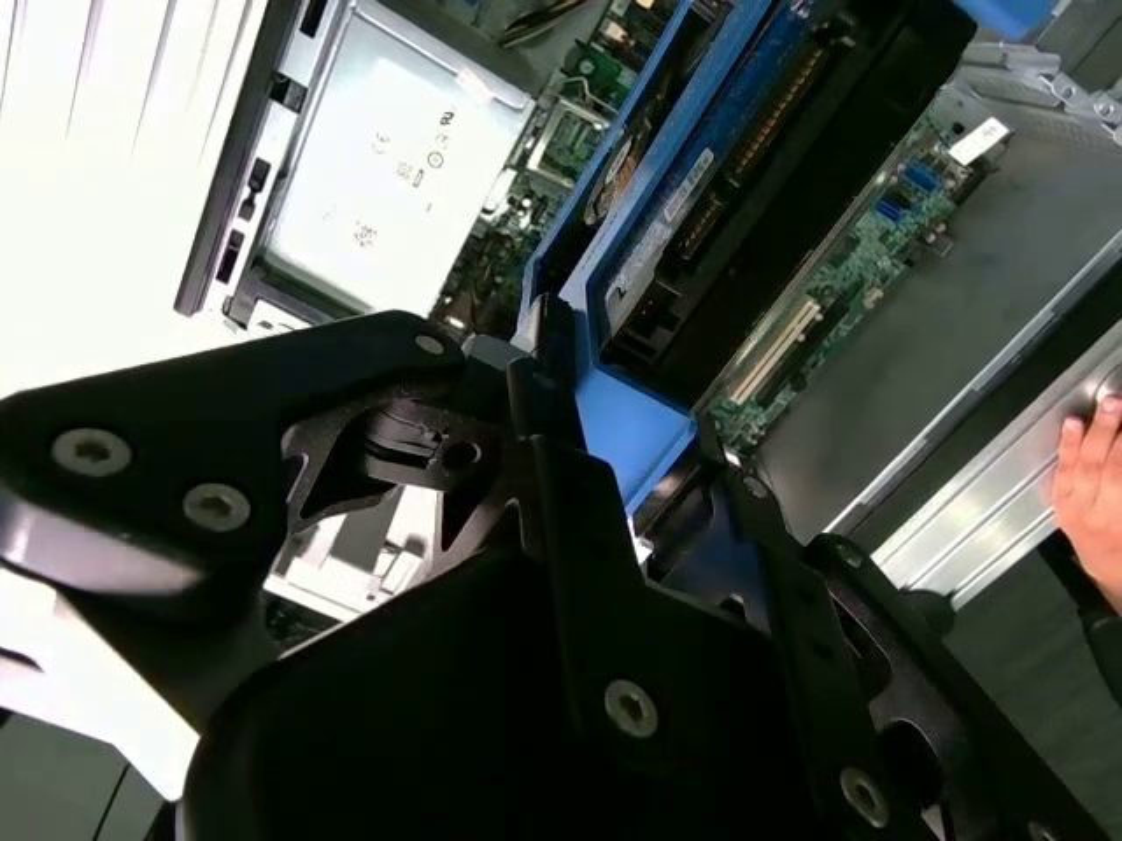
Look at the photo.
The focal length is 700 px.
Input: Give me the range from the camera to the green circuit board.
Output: 43.9 cm from the camera.
